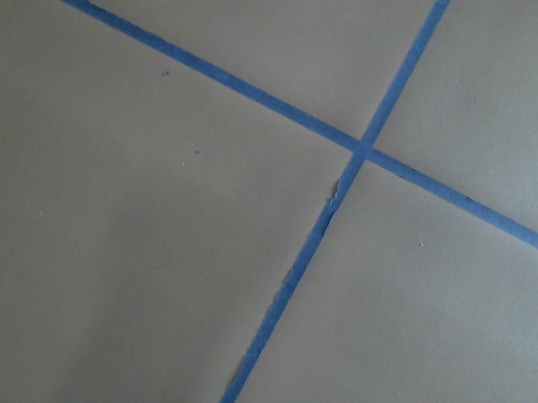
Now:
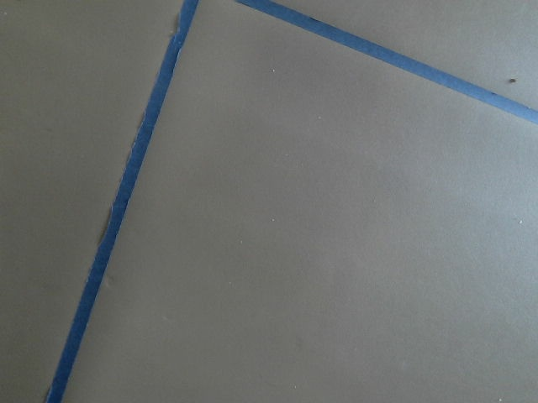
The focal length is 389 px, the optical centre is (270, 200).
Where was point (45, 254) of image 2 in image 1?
[178, 389]
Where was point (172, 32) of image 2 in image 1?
[329, 197]
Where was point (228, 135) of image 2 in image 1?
[367, 302]
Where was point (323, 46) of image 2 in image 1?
[476, 226]
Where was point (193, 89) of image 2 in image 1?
[340, 253]
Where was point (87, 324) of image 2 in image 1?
out of view
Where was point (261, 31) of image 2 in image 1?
[415, 205]
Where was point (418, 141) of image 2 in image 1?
out of view
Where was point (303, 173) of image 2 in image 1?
[437, 351]
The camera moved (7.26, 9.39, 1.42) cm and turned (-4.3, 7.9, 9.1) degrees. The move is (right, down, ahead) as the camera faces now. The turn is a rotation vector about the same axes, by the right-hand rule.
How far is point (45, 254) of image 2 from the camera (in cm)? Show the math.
Match in image 1: (178, 389)
Lens distortion: small
Corrected for the turn = (178, 389) rotated by (4.3, -7.9, -9.1) degrees = (153, 377)
Disparity in y = 377 - 254 = 123 px
Pixels from centre = 377 - 200 = 177 px
Depth = (focal length × move down - pixels from centre × move ahead) / disparity = (389 × 9.39 - 177 × 1.42) / 123 = (3652.71 - 251.34) / 123 = 3401.37 / 123 = 27.7 cm
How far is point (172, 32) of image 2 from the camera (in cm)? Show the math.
Match in image 1: (329, 197)
Lens distortion: small
Corrected for the turn = (329, 197) rotated by (4.3, -7.9, -9.1) degrees = (272, 163)
Disparity in y = 163 - 32 = 131 px
Pixels from centre = 163 - 200 = -37 px
Depth = (focal length × move down - pixels from centre × move ahead) / disparity = (389 × 9.39 - (-37) × 1.42) / 131 = (3652.71 - (-52.54)) / 131 = 3705.25 / 131 = 28.3 cm
